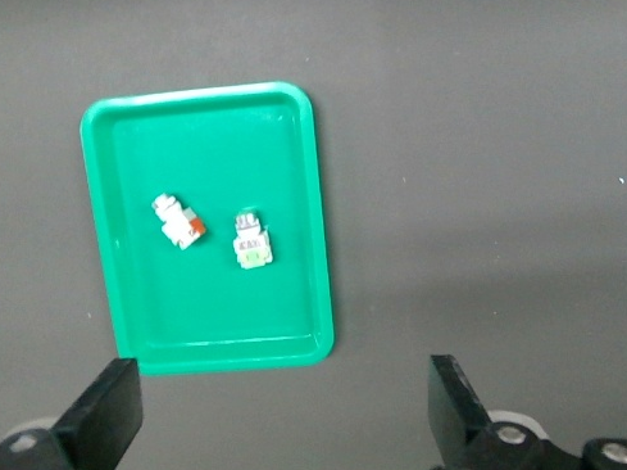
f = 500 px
teleop check: sideways distance from claw to the green tray near [232, 150]? [inches] Leave out the unit. Use signs: + is left. 3.5
tcp to the green tray near [232, 150] along the approach axis, how far
[inches] Leave out the unit. 16.8
What vertical correction in the tool frame aligns the tool tip with the green tray near [232, 150]? [inches] Leave out the unit. Positive means up. 3.3
